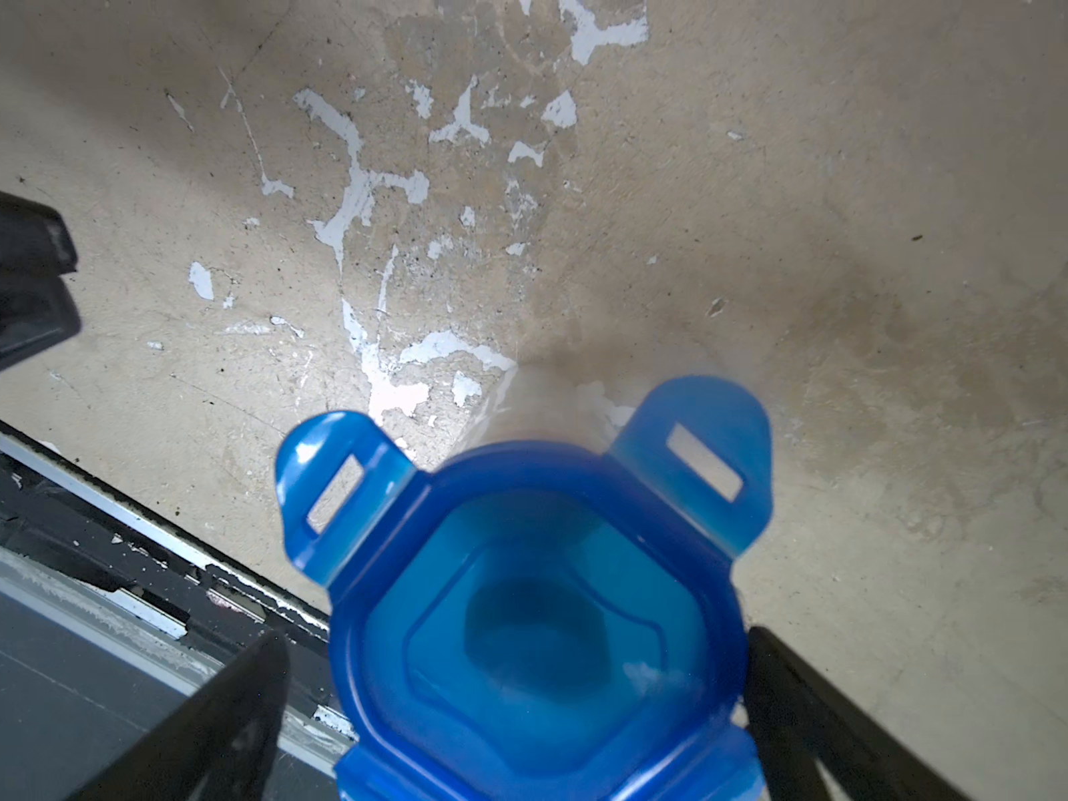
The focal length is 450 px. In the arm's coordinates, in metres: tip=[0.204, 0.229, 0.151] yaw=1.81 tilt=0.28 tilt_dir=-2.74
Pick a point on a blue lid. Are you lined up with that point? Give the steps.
Blue lid: pixel (538, 632)
Where the gripper would land: (513, 656)
Offset right in the image ≈ 0.005 m
Offset up in the image ≈ 0.007 m
Image right, in the arm's axes = (cos(yaw), sin(yaw)) = (cos(1.81), sin(1.81)) = (-0.237, 0.972)
Image up, in the arm's axes = (-sin(yaw), cos(yaw)) = (-0.972, -0.237)
Move = offset right × image right + offset up × image up = 0.005 × (-0.237, 0.972) + 0.007 × (-0.972, -0.237) = (-0.008, 0.003) m
Target = tip + move = (0.204, 0.229) + (-0.008, 0.003) = (0.196, 0.232) m
Distance to move = √((-0.008)² + 0.003²) = 0.009 m
Lined up (within 0.02 m)? 0.009 < 0.02, so yes
